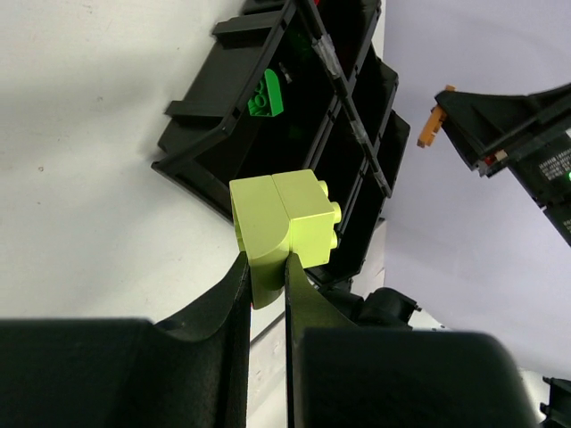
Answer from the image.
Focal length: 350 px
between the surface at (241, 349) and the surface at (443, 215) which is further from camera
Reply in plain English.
Between the surface at (241, 349) and the surface at (443, 215), the one lying at greater depth is the surface at (443, 215).
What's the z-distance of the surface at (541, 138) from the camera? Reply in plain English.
The range from the camera to the surface at (541, 138) is 0.31 m.
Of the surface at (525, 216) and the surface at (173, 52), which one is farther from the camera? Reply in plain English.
Comparing the surface at (525, 216) and the surface at (173, 52), the more distant object is the surface at (525, 216).
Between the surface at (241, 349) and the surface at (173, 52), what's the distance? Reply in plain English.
The surface at (241, 349) and the surface at (173, 52) sit about 0.27 m from each other.
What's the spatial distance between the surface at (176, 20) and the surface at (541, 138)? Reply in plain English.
The vector from the surface at (176, 20) to the surface at (541, 138) has a length of 0.34 m.
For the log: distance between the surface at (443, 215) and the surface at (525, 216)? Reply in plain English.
The distance of the surface at (443, 215) from the surface at (525, 216) is about 0.14 m.
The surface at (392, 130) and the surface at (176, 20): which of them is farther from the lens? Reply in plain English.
Between the surface at (392, 130) and the surface at (176, 20), the one lying at greater depth is the surface at (392, 130).
